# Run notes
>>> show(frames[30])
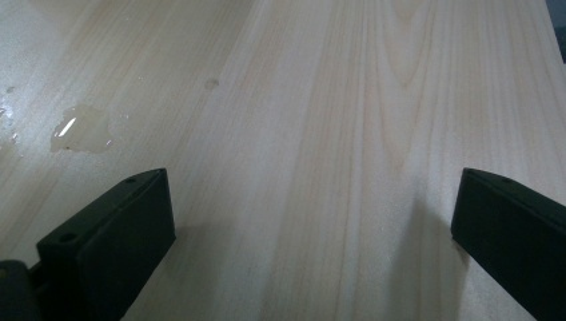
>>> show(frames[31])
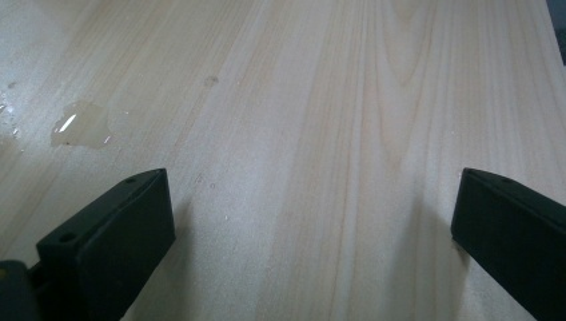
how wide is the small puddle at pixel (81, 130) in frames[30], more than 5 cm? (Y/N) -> N.
